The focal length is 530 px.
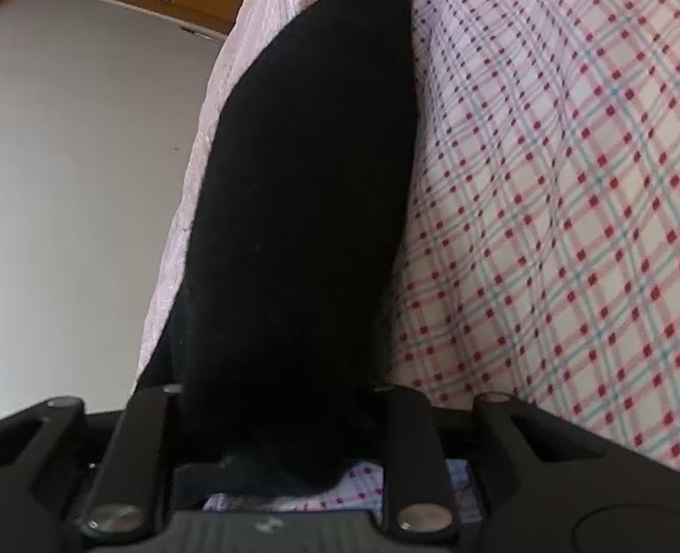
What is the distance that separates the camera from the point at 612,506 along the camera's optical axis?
5.8cm

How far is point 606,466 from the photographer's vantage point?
6.7cm

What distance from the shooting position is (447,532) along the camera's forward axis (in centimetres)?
5.8

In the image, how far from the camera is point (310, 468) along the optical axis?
0.337 feet

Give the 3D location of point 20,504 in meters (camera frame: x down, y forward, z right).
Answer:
(0.029, 0.052, -0.039)

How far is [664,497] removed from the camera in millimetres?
58

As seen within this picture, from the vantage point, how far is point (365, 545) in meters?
0.06

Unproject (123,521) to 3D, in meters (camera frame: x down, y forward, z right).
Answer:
(0.031, 0.056, -0.026)

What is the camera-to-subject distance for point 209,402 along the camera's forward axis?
9.7 centimetres

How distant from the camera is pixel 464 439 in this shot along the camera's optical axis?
9.1cm

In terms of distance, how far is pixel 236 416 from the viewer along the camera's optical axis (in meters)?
0.10
